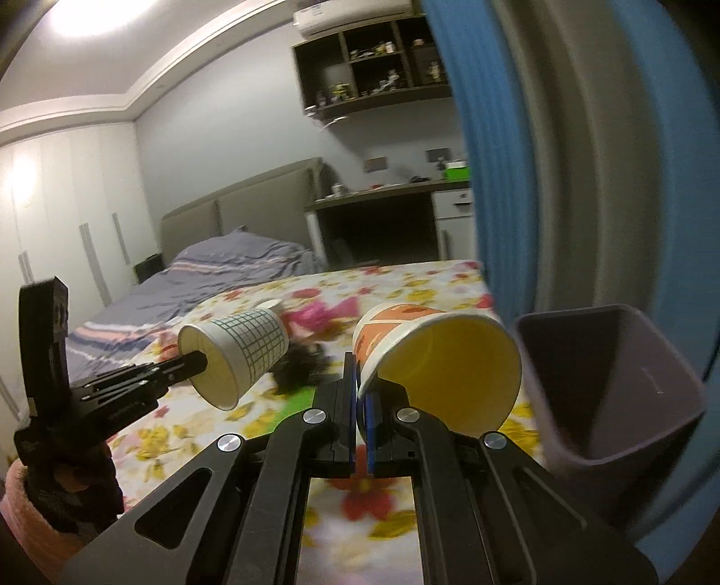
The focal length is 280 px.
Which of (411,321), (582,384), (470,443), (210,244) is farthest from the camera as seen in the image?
(210,244)

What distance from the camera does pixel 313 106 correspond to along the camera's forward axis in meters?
1.476

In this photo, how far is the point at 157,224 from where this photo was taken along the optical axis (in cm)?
245.8

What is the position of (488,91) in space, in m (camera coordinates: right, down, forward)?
(0.383, -0.596, 0.582)

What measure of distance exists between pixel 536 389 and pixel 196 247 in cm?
221.8

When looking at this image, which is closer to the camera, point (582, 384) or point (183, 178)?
point (582, 384)

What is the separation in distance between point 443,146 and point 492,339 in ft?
6.447

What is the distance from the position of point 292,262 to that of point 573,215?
140.7 centimetres

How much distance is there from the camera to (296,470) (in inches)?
2.29

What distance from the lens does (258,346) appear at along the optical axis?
0.628 feet

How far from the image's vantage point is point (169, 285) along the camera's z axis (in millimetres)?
1670

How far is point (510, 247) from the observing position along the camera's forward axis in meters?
0.752

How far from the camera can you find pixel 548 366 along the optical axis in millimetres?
324

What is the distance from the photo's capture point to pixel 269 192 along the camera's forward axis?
6.089 feet

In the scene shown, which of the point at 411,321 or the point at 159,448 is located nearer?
the point at 411,321

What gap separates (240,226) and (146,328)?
3.917 ft

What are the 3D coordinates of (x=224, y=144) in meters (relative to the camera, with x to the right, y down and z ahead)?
(-1.152, -1.309, 1.955)
